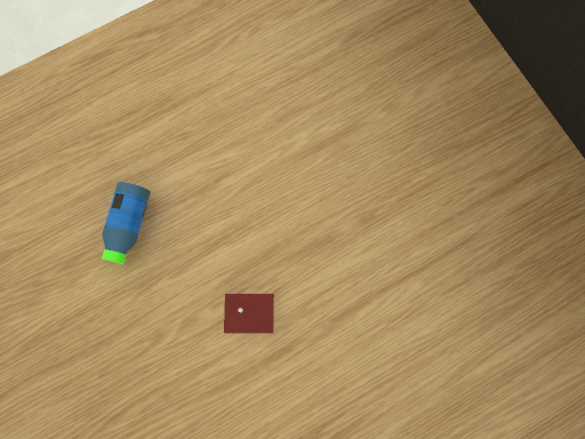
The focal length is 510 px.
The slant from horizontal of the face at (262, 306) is 0 degrees.
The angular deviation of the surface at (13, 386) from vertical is 90 degrees.
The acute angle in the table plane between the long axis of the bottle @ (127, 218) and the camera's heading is 12 degrees.
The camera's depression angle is 78 degrees.
